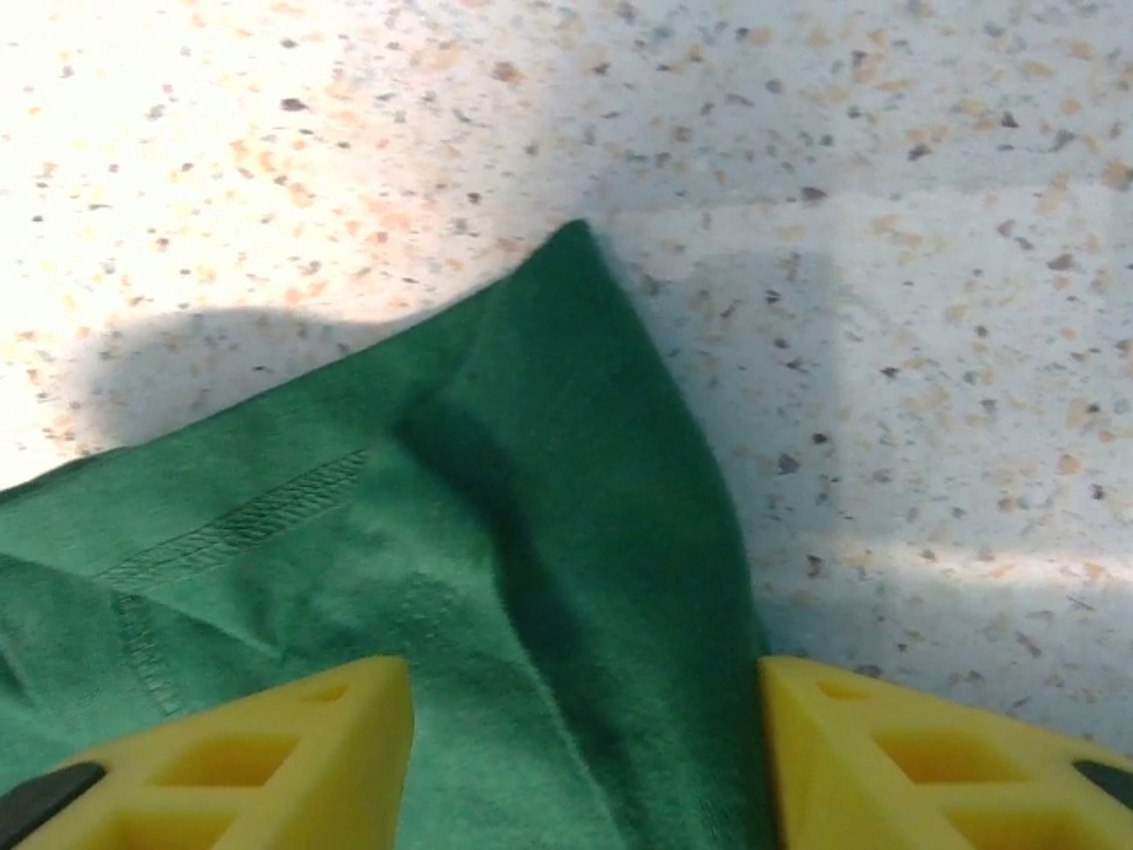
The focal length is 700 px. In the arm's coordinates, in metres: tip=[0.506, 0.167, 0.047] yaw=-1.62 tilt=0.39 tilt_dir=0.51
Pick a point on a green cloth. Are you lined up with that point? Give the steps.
Green cloth: pixel (485, 500)
Where the gripper would land: (593, 657)
Gap right in the picture ≈ -0.018 m
Gap up in the picture ≈ 0.022 m
Picture right, in the arm's axes = (cos(yaw), sin(yaw)) = (cos(-1.62), sin(-1.62)) = (-0.049, -0.999)
Picture up, in the arm's axes = (-sin(yaw), cos(yaw)) = (0.999, -0.049)
Move = gap right · picture right + gap up · picture up = -0.018 · (-0.049, -0.999) + 0.022 · (0.999, -0.049) = (0.023, 0.017) m
Target = tip + move = (0.506, 0.167) + (0.023, 0.017) = (0.529, 0.184) m
Distance to move = √(0.023² + 0.017²) = 0.029 m
Lined up (within 0.02 m)? 0.029 ≥ 0.02, so no
